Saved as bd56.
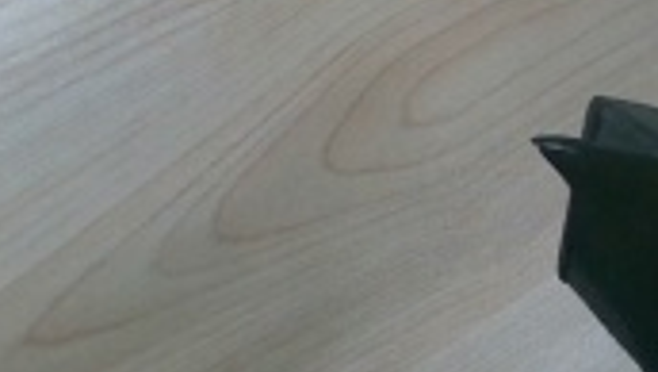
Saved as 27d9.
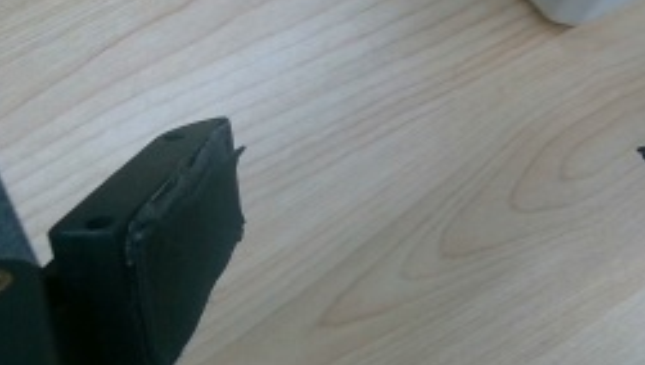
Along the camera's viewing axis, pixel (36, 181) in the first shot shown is 17.8 cm out.
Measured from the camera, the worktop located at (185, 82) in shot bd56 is 19.0 cm away.
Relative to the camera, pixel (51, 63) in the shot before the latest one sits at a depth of 18.3 cm.
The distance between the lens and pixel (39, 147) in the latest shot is 21.0 cm.
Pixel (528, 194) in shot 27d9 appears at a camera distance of 19.1 cm.
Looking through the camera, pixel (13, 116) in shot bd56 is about 17.9 cm away.
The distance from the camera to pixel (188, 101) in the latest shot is 20.9 cm.
